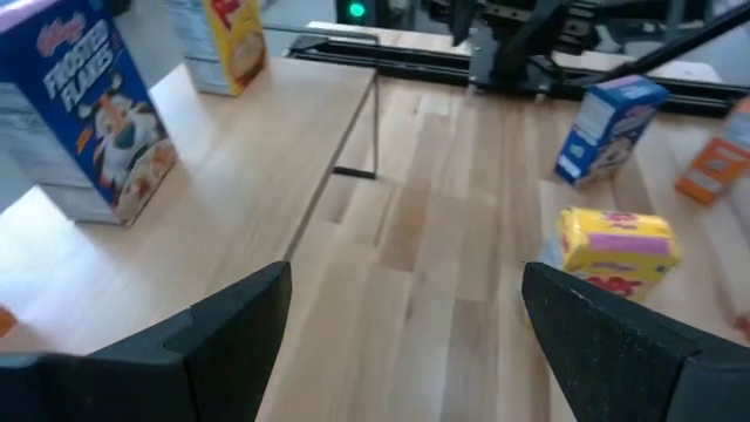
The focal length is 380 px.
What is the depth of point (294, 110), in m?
0.328
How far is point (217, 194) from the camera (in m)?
0.262
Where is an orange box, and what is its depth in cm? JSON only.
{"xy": [720, 163], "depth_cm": 42.4}
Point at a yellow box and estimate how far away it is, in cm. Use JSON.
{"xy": [217, 24], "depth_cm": 29.7}
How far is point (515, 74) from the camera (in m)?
0.607
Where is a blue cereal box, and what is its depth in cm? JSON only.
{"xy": [84, 138], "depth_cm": 20.1}
